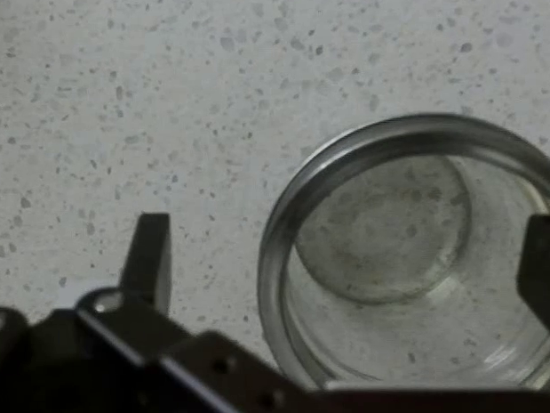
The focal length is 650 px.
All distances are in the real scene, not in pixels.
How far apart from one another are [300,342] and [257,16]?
0.115 meters

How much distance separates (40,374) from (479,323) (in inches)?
7.13

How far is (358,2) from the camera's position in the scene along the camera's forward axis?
0.711 feet

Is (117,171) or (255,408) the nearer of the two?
(255,408)

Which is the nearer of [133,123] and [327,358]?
[133,123]

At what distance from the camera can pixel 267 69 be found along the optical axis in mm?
220

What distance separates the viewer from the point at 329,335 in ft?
0.806

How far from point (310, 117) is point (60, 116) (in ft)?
0.284

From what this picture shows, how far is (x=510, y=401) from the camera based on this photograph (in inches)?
3.85

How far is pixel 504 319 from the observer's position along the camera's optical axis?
0.248m

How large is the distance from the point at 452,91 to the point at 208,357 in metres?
0.162

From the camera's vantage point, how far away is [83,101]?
21.9 centimetres

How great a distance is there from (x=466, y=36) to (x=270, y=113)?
0.070m

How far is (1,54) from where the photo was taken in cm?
21.3

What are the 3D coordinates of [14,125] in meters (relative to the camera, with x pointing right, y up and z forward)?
(-0.091, 0.028, 0.220)

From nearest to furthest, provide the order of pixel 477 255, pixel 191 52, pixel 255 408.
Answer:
pixel 255 408 → pixel 191 52 → pixel 477 255

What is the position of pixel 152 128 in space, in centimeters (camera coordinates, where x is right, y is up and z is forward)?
(-4.3, 2.7, 22.3)

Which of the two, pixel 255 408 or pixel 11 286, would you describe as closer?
pixel 255 408

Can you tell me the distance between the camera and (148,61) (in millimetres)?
217

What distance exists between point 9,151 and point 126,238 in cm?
5.1

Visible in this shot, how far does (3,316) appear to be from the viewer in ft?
0.351

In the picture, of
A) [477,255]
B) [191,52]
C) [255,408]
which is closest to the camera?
[255,408]

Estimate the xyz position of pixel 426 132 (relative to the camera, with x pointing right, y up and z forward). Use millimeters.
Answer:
(48, 24, 214)
